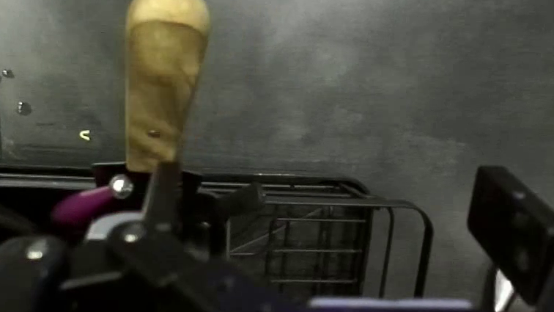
How much distance separates the camera from the spot at pixel (42, 294)?
A. 199 mm
B. 93 mm
C. 43 mm
B.
Check whether the distance from the camera to the spot at pixel (378, 91) exceeds 1100 mm.
A. No
B. Yes
A.
Which sits in front relative to the camera, the spot at pixel (89, 173) or the spot at pixel (279, 97)?
A. the spot at pixel (279, 97)
B. the spot at pixel (89, 173)
B.
